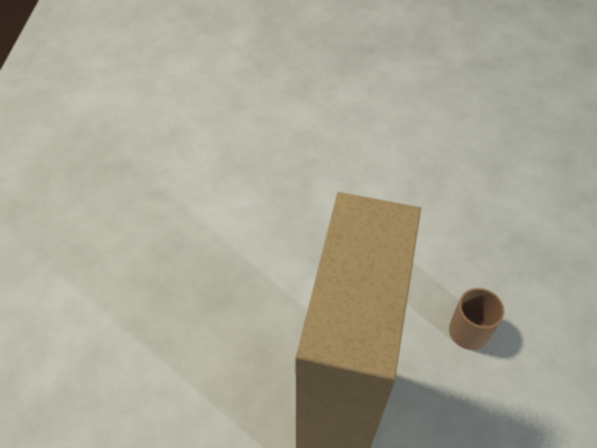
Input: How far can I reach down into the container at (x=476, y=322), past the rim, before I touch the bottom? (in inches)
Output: Around 2 inches
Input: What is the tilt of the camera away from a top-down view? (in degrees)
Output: Around 35°
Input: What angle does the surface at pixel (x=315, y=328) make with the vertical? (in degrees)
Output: Around 90°
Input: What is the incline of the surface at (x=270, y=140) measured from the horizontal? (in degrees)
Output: Around 0°
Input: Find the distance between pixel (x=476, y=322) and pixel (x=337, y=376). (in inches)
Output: Around 12 inches
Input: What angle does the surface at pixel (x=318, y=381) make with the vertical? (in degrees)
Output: Around 0°
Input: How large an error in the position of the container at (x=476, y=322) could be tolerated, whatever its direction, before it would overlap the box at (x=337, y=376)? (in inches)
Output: Around 3 inches
